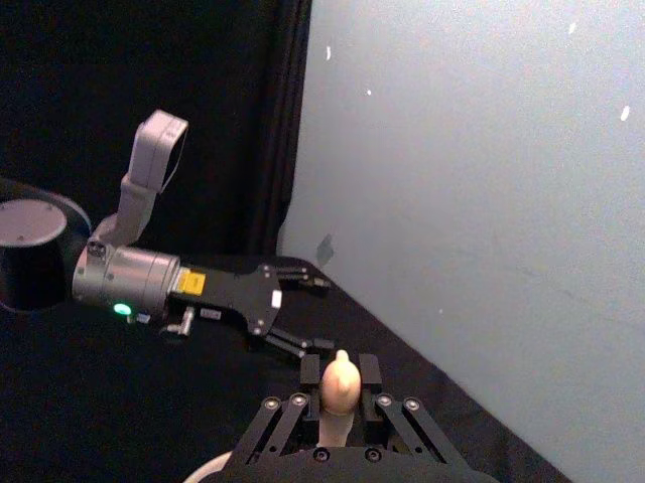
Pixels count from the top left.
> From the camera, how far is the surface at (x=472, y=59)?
It's about 52.2 cm away.
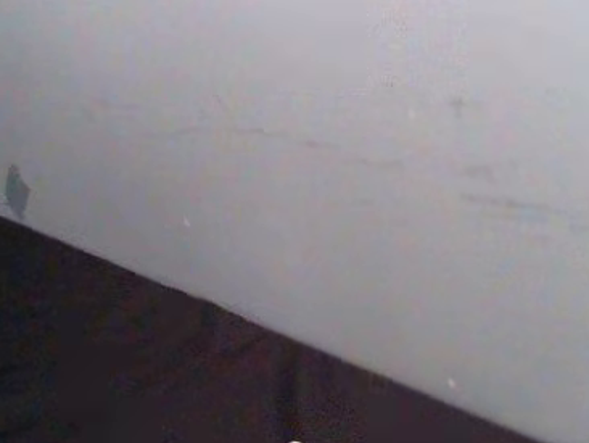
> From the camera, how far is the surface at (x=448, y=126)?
It's about 42.1 cm away.
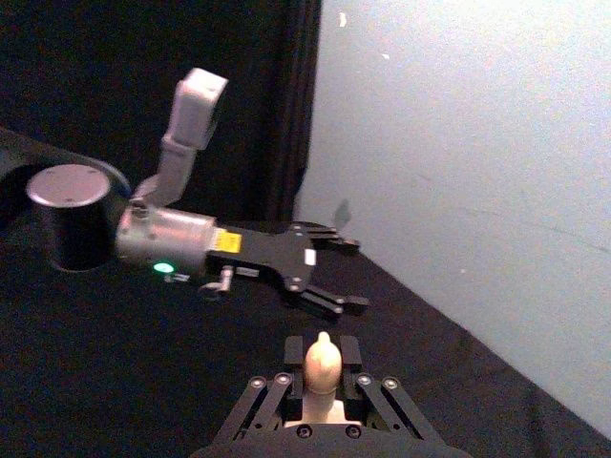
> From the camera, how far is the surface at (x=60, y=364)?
It's about 34.8 cm away.
